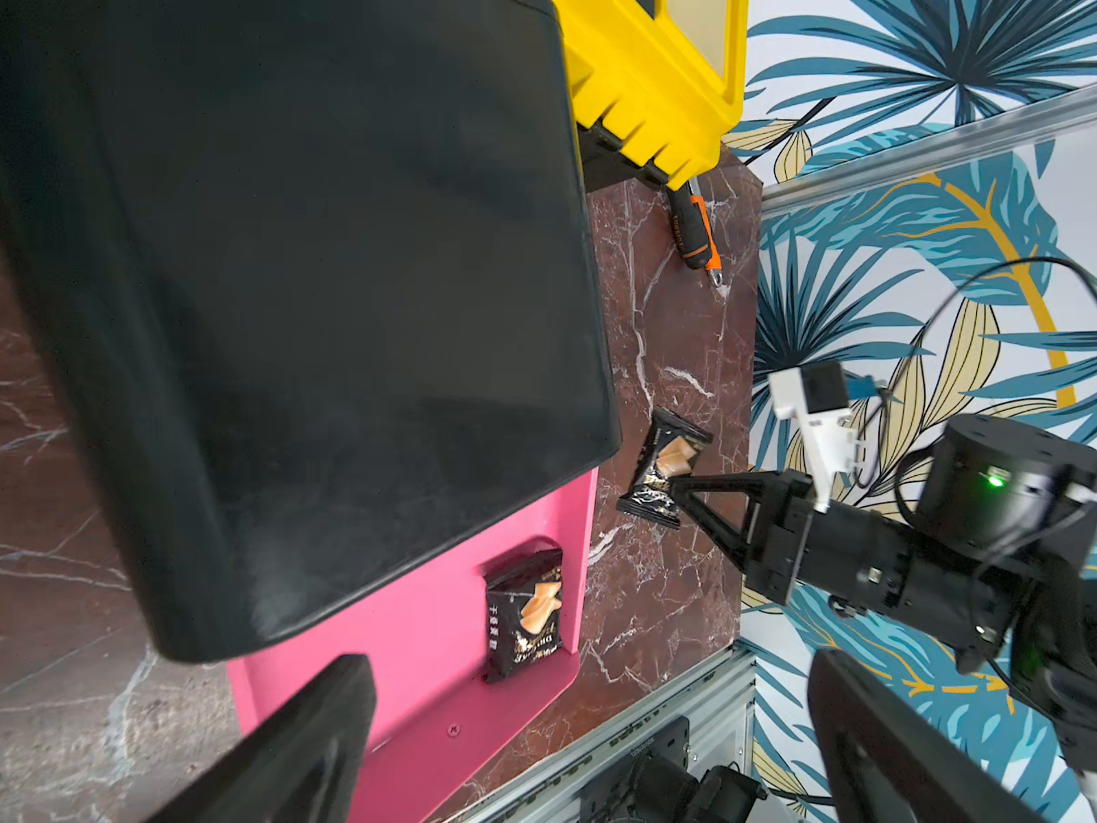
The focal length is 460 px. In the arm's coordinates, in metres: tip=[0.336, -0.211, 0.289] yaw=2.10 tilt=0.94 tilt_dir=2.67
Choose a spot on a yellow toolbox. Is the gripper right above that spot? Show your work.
Yellow toolbox: pixel (657, 55)
Going straight down, the gripper lands at: (394, 571)
Offset right in the picture ≈ 0.155 m
Offset up in the picture ≈ 0.237 m
Picture right, in the arm's axes = (cos(yaw), sin(yaw)) = (cos(2.10), sin(2.10)) = (-0.505, 0.863)
Picture up, in the arm's axes = (-sin(yaw), cos(yaw)) = (-0.863, -0.505)
Move = offset right · picture right + offset up · picture up = 0.155 · (-0.505, 0.863) + 0.237 · (-0.863, -0.505) = (-0.283, 0.014) m
Target = tip + move = (0.336, -0.211) + (-0.283, 0.014) = (0.053, -0.197) m
Distance to move = √((-0.283)² + 0.014²) = 0.283 m
Lined up (within 0.02 m)? 0.283 ≥ 0.02, so no
